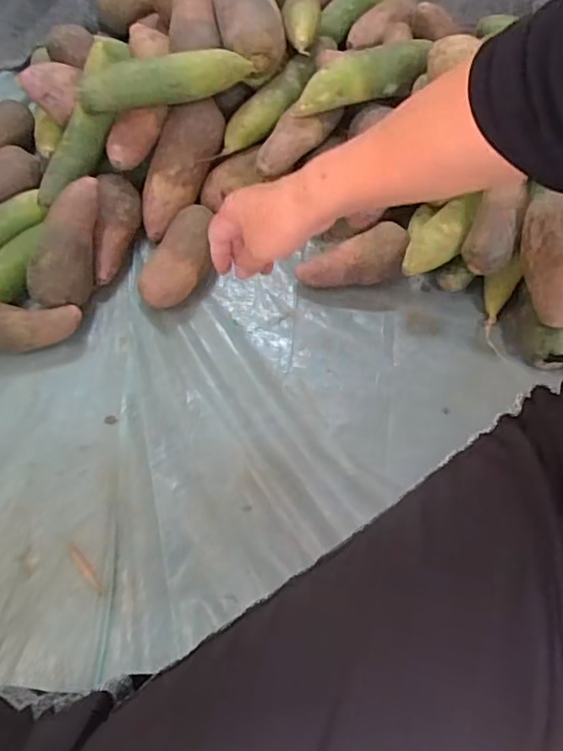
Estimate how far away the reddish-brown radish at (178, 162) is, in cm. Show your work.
Edge pixels: (208, 99), (151, 241)
Actual span ≈ 19.4 cm
Span in pixels = √((208 - 151)² + (241 - 99)²) = 153 px
Focal length ≈ 590 px
Depth = focal length × actual span / span in pixels = 590 × 19.4 / 153 = 74.8 cm
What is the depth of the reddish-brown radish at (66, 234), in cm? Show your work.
Edge pixels: (84, 177), (77, 307)
Actual span ≈ 15.4 cm
Span in pixels = √((84 - 77)² + (307 - 177)²) = 130 px
Depth = focal length × actual span / span in pixels = 590 × 15.4 / 130 = 69.9 cm
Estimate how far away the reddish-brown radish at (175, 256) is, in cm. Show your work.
Edge pixels: (211, 211), (147, 305)
Actual span ≈ 14.2 cm
Span in pixels = √((211 - 147)² + (305 - 211)²) = 114 px
Depth = focal length × actual span / span in pixels = 590 × 14.2 / 114 = 73.5 cm
